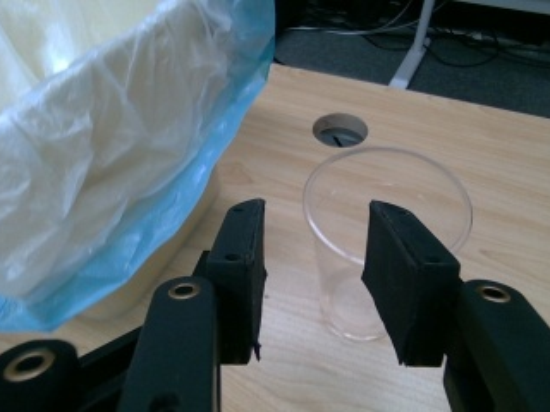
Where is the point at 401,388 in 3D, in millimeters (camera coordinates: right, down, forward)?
(67, 97, 194)

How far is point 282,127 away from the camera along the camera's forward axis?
1.120 feet

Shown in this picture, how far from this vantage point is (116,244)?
169 mm

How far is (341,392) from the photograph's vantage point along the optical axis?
19.5 cm

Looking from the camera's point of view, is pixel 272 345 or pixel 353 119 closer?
pixel 272 345

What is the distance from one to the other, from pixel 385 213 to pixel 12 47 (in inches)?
10.71

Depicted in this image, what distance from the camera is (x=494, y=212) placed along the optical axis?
0.875 feet

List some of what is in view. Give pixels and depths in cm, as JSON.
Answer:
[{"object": "liner", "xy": [83, 162], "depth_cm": 14.1}]

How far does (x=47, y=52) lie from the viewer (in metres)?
0.26

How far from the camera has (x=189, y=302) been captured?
0.217ft

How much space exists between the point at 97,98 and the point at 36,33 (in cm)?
16.4

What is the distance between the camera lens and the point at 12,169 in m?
0.12

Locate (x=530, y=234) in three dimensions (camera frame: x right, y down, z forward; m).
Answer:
(0.177, 0.020, 0.253)

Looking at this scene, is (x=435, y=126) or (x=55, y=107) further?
(x=435, y=126)

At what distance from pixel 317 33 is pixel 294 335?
185.8 cm

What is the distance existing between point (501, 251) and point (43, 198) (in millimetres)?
260

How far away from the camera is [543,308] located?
218 mm
